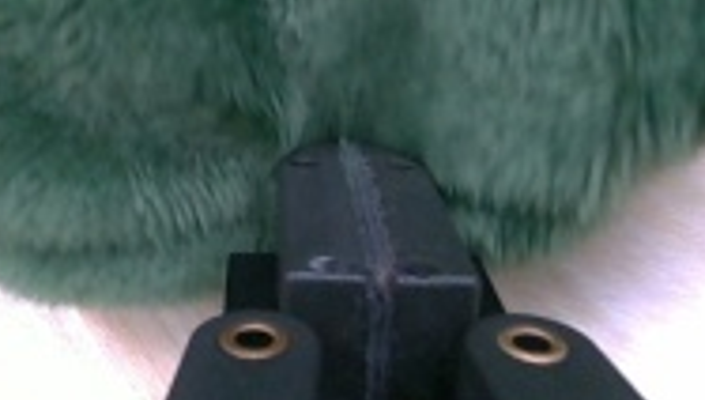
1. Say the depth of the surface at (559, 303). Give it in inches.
Roughly 4.6 inches from the viewpoint.
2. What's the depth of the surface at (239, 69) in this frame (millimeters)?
Roughly 88 millimeters from the viewpoint.
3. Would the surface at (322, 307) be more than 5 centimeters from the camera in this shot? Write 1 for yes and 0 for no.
1
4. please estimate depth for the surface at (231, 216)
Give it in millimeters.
I'd say 95 millimeters.
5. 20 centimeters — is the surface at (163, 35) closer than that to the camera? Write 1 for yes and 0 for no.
1
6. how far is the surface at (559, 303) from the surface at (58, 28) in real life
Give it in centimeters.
It comes to 7.5 centimeters.
